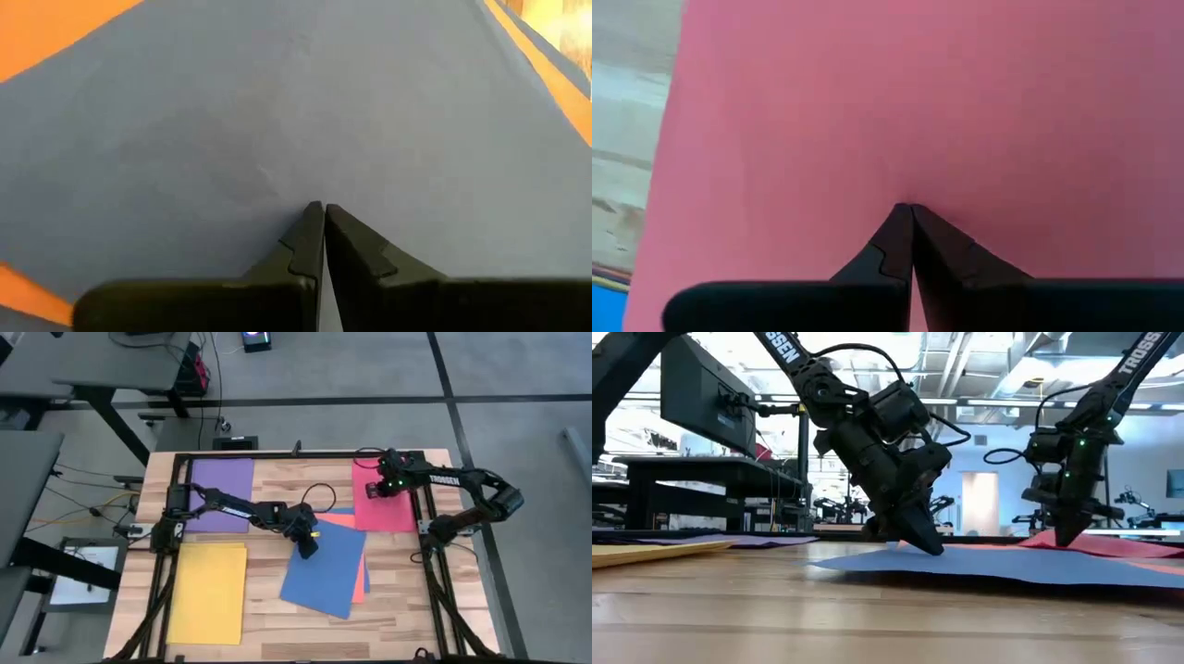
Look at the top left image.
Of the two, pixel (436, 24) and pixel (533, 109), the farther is pixel (533, 109).
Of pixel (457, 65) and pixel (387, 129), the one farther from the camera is pixel (457, 65).
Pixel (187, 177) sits 8.6 cm from the camera.
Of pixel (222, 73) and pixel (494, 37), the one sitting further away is pixel (494, 37).
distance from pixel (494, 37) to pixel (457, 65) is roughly 3.3 cm
